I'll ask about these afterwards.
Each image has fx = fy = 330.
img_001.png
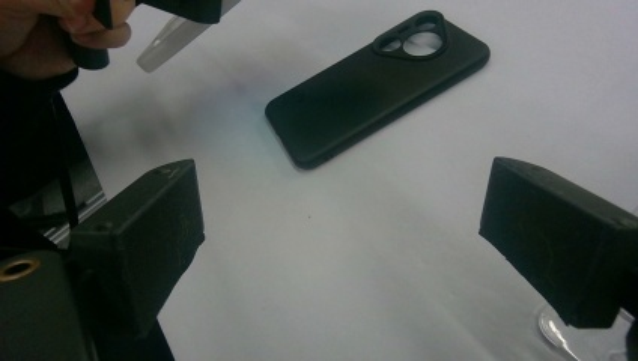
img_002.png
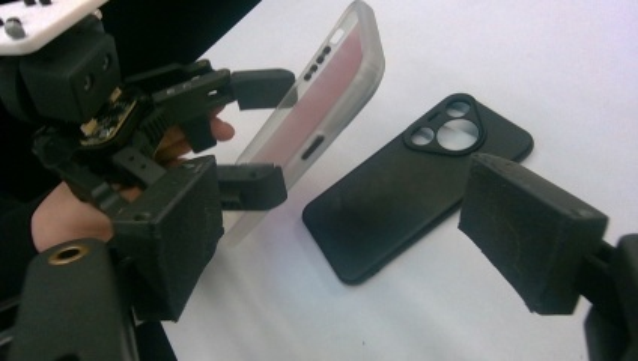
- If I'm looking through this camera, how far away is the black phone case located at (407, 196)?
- 232 mm
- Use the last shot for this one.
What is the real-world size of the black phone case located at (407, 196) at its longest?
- 160 mm
